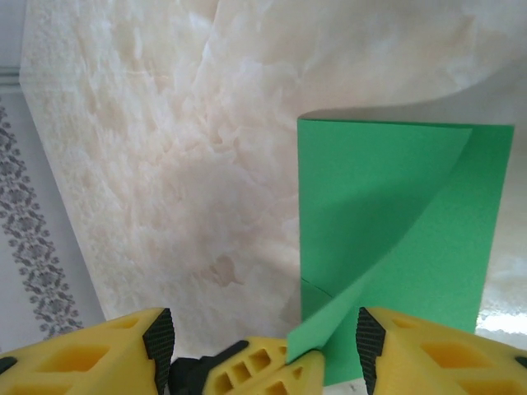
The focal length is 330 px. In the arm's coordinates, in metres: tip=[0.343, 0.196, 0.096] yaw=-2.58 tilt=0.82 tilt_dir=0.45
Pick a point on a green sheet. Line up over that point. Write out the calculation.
Green sheet: pixel (399, 197)
Going straight down, the gripper lands at: (399, 233)
Offset right in the picture ≈ -0.002 m
Offset up in the picture ≈ 0.017 m
Picture right, in the arm's axes = (cos(yaw), sin(yaw)) = (cos(-2.58), sin(-2.58)) = (-0.846, -0.533)
Picture up, in the arm's axes = (-sin(yaw), cos(yaw)) = (0.533, -0.846)
Move = offset right × picture right + offset up × picture up = -0.002 × (-0.846, -0.533) + 0.017 × (0.533, -0.846) = (0.011, -0.013) m
New position = tip + move = (0.343, 0.196) + (0.011, -0.013) = (0.354, 0.183) m
Distance to move = √(0.011² + (-0.013)²) = 0.017 m
Lined up to begin with (within 0.02 m)? 0.017 < 0.02, so yes
